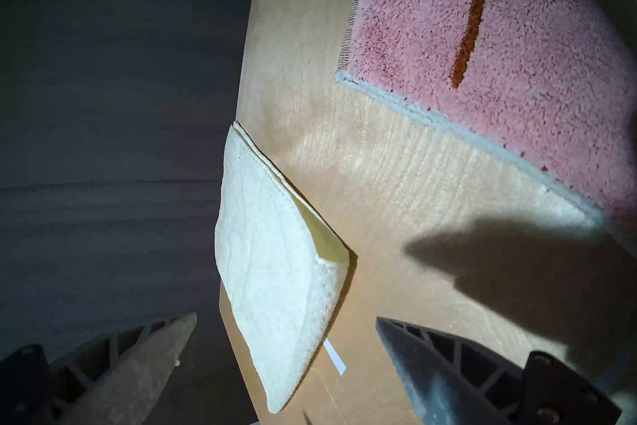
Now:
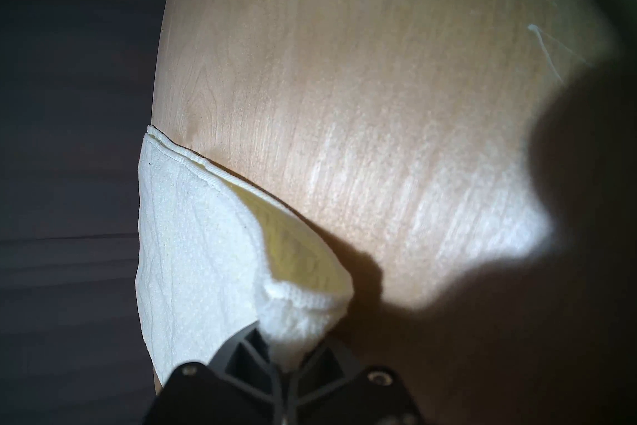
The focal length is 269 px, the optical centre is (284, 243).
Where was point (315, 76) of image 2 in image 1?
[340, 167]
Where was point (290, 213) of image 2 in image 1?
[323, 223]
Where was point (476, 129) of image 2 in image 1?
[385, 219]
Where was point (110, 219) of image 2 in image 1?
[181, 167]
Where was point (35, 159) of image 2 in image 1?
[118, 114]
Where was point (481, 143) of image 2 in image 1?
[385, 225]
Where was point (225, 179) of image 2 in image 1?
[294, 195]
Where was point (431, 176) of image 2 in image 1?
[370, 229]
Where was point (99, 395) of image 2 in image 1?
[160, 310]
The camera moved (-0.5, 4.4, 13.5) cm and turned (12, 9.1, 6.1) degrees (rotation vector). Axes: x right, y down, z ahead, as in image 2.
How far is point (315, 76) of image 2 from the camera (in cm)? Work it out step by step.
Match in image 1: (340, 167)
Lens distortion: too large to triangulate
Depth ≈ 9.4 cm
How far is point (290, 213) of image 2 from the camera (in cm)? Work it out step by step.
Match in image 1: (323, 223)
Lens distortion: small
Corrected for the turn = (323, 223) rotated by (-12, -9.1, -6.1) degrees = (281, 278)
Disparity in y = 278 - 213 = 65 px
Pixels from centre = 278 - 243 = 35 px
Depth = (focal length · move down - pixels from centre · move ahead) / disparity = (269 · 4.4 - 35 · 13.5) / 65 = (1183.6 - 472.5) / 65 = 711.1 / 65 = 10.9 cm
